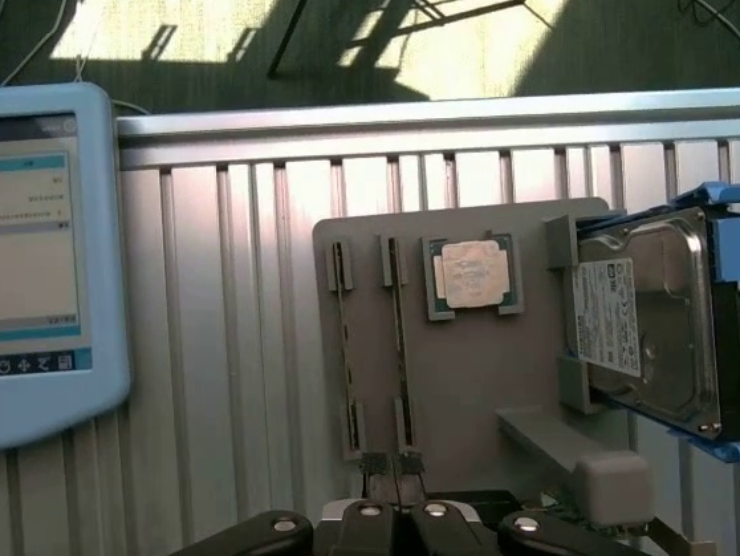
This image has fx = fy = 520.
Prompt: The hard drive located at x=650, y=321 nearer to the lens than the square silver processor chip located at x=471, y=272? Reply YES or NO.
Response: YES

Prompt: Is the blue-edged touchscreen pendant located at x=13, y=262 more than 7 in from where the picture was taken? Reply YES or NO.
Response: YES

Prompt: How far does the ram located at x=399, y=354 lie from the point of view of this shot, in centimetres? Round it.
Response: about 36 cm

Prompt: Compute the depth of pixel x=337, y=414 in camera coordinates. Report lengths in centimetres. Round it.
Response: about 36 cm

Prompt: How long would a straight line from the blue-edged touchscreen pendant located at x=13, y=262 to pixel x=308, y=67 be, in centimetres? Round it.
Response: about 100 cm

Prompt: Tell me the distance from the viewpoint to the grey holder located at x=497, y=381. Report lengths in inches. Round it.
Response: about 14 in

